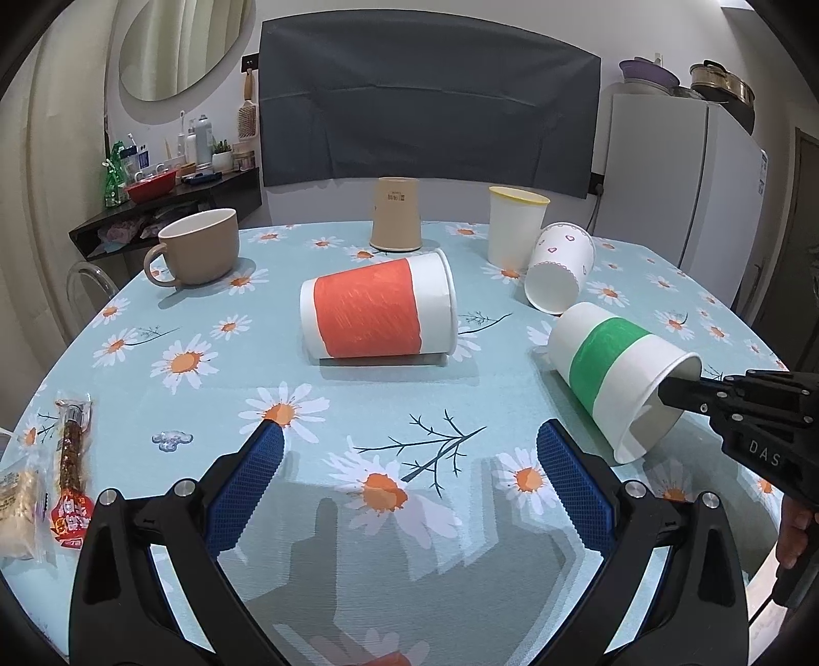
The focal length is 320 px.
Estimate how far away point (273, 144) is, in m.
0.808
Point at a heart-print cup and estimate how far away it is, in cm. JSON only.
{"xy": [561, 262], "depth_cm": 24.8}
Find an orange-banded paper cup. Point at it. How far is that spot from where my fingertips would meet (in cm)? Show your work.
Where the fingertips would meet: pixel (408, 416), depth ≈ 13.1 cm
Orange-banded paper cup: pixel (390, 308), depth ≈ 17.8 cm
Forward = object depth - fingertip depth = 17.8 - 13.1 = 4.7 cm
Right of the fingertips ≈ -1.0 cm
Down from the fingertips ≈ -4.9 cm
Straight-line distance = √(forward² + right² + down²) = √(4.7² + (-1.0)² + (-4.9)²) = 6.9 cm
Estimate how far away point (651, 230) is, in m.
0.759
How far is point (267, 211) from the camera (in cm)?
94.0
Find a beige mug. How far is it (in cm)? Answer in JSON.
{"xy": [200, 246], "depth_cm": 26.6}
